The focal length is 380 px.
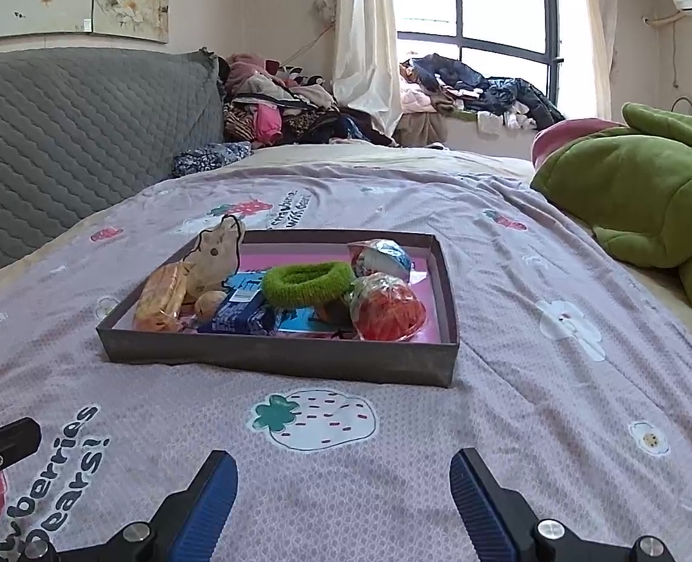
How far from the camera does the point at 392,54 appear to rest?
87.98 inches

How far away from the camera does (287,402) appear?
23.0 centimetres

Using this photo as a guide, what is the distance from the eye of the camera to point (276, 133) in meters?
1.736

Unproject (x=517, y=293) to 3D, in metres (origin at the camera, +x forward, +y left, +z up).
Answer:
(0.362, -0.177, -0.007)

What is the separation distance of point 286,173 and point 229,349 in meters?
0.726

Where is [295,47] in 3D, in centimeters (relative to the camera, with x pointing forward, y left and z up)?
(234.2, 35.8, 173.3)

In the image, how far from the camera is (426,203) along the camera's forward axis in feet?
2.104

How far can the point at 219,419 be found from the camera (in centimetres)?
21.1

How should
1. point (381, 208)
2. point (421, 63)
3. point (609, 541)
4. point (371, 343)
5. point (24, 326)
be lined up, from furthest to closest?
point (421, 63), point (381, 208), point (24, 326), point (371, 343), point (609, 541)

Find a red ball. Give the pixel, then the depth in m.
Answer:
(387, 309), 0.257 m

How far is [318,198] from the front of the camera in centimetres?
67.7

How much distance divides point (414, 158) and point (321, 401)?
3.995ft

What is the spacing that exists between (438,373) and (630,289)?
0.983 ft

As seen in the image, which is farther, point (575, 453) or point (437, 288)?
point (437, 288)

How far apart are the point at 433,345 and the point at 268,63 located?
2.239 metres

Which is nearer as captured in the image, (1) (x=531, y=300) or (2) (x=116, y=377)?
(2) (x=116, y=377)

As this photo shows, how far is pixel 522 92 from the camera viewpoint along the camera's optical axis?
2435 millimetres

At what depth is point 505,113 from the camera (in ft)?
8.075

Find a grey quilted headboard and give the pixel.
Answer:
(14, 144)
